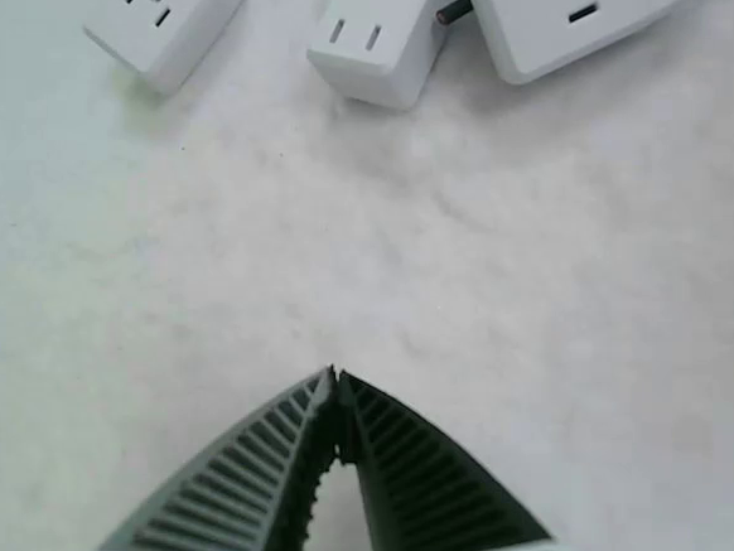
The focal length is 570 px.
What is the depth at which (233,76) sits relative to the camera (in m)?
0.189

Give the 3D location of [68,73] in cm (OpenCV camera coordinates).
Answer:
(-12.0, -8.1, 23.1)

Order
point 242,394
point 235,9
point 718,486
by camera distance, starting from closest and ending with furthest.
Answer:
point 718,486 < point 242,394 < point 235,9

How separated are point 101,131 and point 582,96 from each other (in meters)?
0.170

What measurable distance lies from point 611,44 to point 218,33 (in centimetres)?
12.1

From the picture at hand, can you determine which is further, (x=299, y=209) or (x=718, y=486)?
(x=299, y=209)

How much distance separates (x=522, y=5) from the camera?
0.130 m

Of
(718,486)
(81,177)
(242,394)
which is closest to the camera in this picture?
(718,486)

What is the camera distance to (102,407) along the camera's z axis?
0.186 metres

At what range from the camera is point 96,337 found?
0.194m

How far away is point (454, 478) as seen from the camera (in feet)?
0.300

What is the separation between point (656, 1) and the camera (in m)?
0.124

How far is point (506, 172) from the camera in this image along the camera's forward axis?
0.142 metres

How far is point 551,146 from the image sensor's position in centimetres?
13.8

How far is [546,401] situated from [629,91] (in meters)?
0.074

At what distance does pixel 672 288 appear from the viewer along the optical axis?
0.396 feet

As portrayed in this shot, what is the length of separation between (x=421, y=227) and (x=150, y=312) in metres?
0.095

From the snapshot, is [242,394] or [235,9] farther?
[235,9]

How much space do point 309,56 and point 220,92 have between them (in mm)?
52

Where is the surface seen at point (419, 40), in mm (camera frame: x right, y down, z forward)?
(13, -59, 143)

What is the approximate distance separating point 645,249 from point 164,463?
144 millimetres

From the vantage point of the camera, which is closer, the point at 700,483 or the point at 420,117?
the point at 700,483

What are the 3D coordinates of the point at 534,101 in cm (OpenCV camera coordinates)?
(4.1, -4.3, 14.2)
